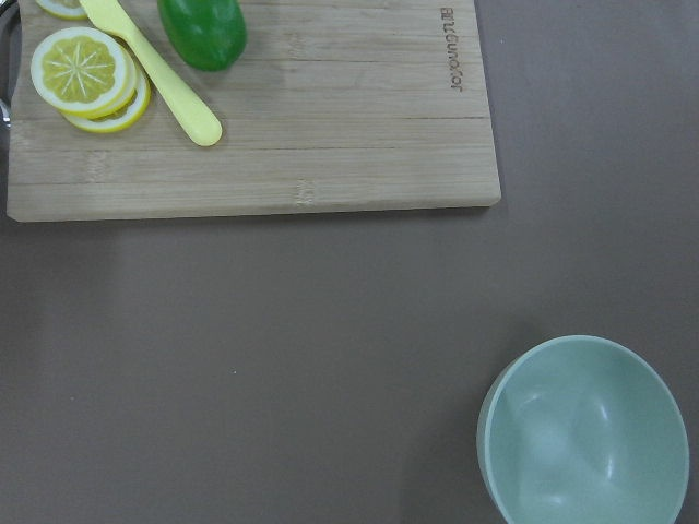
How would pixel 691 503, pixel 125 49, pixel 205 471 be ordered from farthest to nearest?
pixel 691 503 → pixel 125 49 → pixel 205 471

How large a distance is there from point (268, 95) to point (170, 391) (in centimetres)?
20.9

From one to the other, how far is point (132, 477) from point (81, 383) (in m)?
0.066

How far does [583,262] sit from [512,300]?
0.067 meters

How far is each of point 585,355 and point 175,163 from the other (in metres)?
0.300

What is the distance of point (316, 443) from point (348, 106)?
0.233 meters

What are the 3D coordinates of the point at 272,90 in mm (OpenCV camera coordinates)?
(-54, -122, 355)

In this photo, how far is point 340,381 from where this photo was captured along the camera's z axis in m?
0.342

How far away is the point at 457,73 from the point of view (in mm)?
381

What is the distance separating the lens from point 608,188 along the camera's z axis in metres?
0.403

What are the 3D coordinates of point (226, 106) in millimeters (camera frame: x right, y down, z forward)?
(-84, -109, 348)

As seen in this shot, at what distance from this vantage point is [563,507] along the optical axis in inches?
13.47

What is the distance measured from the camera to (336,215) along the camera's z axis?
0.363 metres

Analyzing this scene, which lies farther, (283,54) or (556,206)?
(556,206)

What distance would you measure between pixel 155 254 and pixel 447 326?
0.676 ft

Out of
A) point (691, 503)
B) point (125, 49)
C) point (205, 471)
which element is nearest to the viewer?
point (205, 471)

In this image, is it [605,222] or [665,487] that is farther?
[605,222]

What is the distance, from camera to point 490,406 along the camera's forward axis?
300 millimetres

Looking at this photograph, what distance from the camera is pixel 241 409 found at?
329 mm

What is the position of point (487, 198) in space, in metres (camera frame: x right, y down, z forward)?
(0.100, -0.049, 0.369)

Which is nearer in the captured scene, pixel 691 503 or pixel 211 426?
pixel 211 426

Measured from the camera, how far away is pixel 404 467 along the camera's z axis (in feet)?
1.112

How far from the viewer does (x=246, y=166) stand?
0.343 meters
